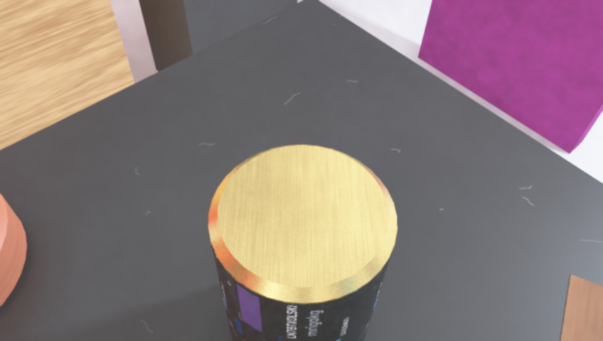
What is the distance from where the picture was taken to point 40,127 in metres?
1.175

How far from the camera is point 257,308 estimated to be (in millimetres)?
193

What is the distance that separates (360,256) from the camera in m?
0.188

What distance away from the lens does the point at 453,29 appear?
158.3 centimetres

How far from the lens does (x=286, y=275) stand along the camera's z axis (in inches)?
7.19

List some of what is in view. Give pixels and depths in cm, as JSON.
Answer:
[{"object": "can", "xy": [301, 245], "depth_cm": 19.0}]

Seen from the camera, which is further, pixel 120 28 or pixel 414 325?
pixel 120 28

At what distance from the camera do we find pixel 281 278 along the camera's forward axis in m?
0.182

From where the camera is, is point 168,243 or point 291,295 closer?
point 291,295

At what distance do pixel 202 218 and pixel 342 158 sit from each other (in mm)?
141

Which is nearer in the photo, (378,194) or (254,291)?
(254,291)

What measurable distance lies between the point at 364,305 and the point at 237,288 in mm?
51

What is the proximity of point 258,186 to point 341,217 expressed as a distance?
36 millimetres

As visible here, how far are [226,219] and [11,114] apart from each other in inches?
42.99

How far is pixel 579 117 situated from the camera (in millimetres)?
1415

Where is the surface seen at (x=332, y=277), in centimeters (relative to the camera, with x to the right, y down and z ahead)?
(1.1, 3.8, 18.2)

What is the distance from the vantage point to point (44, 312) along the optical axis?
0.286 meters

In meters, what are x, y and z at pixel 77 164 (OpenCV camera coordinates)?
(-0.153, -0.004, 0.352)
